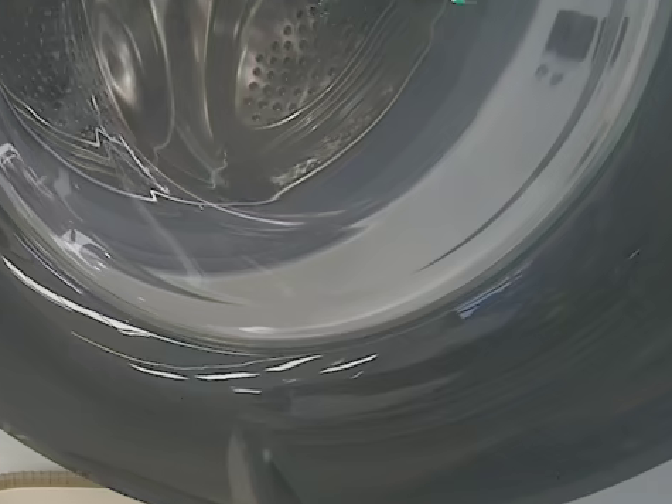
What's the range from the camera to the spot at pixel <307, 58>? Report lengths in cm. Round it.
44 centimetres

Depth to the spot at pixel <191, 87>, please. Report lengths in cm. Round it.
42 centimetres

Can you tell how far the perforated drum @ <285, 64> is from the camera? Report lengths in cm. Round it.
44 centimetres

